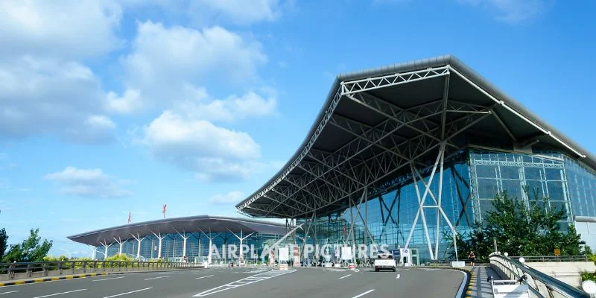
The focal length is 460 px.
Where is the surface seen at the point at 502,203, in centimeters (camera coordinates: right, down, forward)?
(1963, 526, 4409)

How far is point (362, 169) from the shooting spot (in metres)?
66.2

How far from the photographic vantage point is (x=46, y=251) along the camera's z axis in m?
38.3

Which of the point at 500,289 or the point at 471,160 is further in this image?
the point at 471,160

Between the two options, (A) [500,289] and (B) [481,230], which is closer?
(A) [500,289]

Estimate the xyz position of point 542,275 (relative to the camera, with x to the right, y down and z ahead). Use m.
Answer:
(5.19, 2.68, 9.73)

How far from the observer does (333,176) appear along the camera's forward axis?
71625 millimetres

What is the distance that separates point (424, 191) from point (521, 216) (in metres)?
16.8

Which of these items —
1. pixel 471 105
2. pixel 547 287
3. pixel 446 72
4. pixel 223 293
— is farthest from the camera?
pixel 471 105

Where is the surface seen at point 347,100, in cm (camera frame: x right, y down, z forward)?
(447, -434, 4147)

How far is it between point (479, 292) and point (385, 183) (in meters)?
54.8

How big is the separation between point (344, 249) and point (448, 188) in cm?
1829

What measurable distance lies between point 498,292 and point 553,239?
1370 inches

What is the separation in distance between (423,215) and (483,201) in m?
6.46

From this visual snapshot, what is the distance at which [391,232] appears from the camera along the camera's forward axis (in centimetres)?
6831

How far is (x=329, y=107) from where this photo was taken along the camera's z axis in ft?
144

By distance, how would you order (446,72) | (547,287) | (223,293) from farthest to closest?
(446,72), (223,293), (547,287)

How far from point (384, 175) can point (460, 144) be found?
10.9m

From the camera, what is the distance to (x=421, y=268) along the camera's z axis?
4103 centimetres

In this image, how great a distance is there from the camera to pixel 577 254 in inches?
1580

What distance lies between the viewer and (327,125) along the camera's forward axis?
48969 millimetres

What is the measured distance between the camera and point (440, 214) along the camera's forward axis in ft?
175

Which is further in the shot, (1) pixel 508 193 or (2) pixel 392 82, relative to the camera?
(1) pixel 508 193
